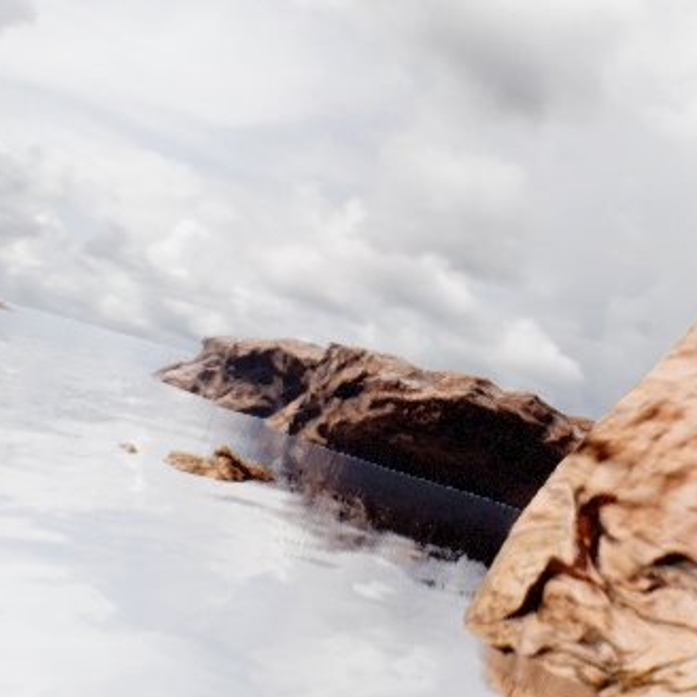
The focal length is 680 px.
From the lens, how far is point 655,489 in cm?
4181

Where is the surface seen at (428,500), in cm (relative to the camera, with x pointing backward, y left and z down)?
(-7753, -933, 1649)

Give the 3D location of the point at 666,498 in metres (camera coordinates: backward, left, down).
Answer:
(-41.28, -19.65, 9.06)

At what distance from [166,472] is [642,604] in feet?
113

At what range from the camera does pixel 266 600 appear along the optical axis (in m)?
32.6

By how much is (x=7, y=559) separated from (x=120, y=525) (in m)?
8.66

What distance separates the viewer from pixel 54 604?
26566 mm

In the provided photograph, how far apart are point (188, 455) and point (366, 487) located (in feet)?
72.4

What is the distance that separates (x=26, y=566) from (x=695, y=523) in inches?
1372

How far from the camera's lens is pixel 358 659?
93.6 feet

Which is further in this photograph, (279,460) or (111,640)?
(279,460)

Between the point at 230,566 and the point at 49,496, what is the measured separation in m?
11.4

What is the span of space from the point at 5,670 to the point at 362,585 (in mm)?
20490

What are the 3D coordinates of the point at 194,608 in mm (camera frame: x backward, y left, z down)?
(-29408, 5913, 10189)

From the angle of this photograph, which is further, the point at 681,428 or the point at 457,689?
the point at 681,428

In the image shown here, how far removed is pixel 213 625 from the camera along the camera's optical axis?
92.5ft

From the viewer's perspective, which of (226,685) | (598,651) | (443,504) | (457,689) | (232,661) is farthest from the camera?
(443,504)

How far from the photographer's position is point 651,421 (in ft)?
145

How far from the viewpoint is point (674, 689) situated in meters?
29.1

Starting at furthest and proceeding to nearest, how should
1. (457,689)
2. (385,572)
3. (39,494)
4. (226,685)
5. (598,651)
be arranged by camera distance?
(385,572)
(39,494)
(598,651)
(457,689)
(226,685)

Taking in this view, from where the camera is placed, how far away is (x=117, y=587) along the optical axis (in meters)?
29.6

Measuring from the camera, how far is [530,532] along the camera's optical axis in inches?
1582

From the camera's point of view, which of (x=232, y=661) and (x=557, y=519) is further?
(x=557, y=519)
